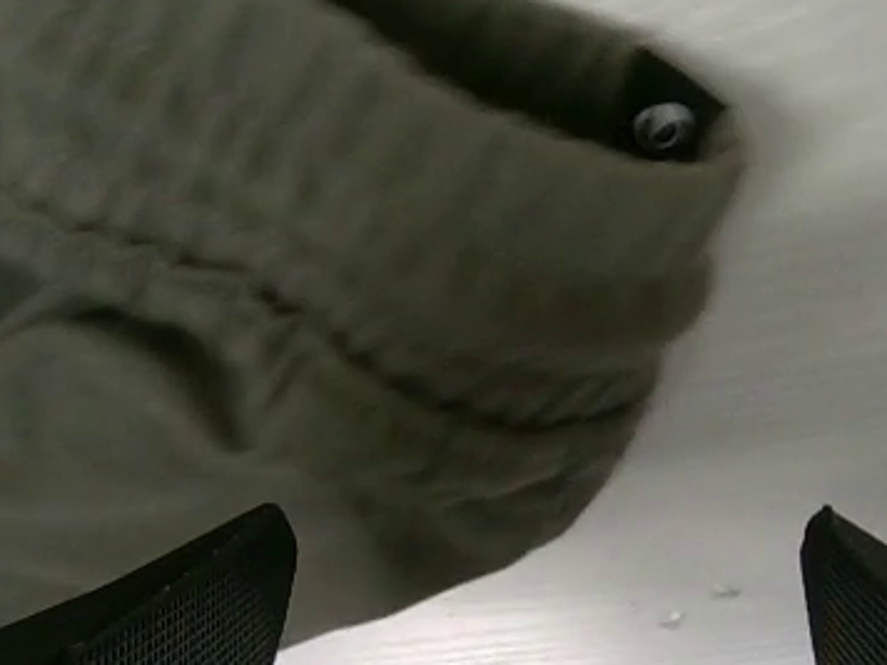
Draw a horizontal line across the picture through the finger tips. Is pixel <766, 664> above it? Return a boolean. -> False.
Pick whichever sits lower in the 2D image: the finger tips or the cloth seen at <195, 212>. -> The finger tips.
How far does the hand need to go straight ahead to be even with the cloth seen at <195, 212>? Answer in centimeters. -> 2.4 centimeters.
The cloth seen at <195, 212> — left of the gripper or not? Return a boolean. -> True
